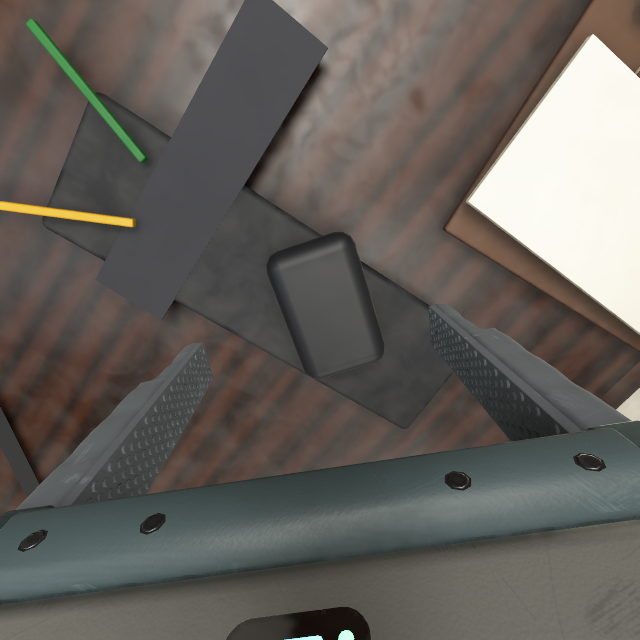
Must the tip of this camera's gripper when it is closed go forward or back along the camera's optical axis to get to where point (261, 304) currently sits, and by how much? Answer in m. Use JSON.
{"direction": "forward", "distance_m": 0.169}

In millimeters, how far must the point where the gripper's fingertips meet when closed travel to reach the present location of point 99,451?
119

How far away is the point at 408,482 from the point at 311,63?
1.152 feet

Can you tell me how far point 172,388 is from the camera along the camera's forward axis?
15.9 centimetres

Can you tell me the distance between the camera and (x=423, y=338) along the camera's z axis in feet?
1.286

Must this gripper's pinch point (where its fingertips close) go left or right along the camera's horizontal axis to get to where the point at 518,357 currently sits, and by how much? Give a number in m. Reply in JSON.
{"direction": "right", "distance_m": 0.072}

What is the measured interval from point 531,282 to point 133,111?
43.4 cm

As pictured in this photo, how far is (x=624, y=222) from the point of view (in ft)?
1.141

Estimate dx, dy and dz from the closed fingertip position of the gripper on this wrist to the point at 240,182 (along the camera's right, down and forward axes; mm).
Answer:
(-74, -143, 132)

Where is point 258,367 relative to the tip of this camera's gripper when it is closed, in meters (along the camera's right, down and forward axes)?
(-0.071, 0.042, 0.215)

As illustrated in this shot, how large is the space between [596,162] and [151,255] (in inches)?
16.96

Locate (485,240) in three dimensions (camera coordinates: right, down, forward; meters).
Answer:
(0.170, -0.081, 0.369)

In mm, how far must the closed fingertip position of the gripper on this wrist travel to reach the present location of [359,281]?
146

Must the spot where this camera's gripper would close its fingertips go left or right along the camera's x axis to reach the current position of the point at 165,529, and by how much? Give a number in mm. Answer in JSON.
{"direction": "left", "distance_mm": 28}

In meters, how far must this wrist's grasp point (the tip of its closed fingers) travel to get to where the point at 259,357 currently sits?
0.225

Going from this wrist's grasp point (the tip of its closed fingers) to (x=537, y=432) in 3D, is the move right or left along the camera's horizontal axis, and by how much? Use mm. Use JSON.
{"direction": "right", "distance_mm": 65}

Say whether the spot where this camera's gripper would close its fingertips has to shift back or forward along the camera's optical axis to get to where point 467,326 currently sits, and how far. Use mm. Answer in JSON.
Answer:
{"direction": "back", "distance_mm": 45}

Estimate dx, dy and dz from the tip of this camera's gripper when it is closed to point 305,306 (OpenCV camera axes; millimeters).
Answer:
(-13, -26, 136)

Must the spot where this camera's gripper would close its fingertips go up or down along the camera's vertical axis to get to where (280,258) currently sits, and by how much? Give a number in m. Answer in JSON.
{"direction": "up", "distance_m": 0.070}

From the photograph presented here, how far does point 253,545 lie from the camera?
6.1 cm
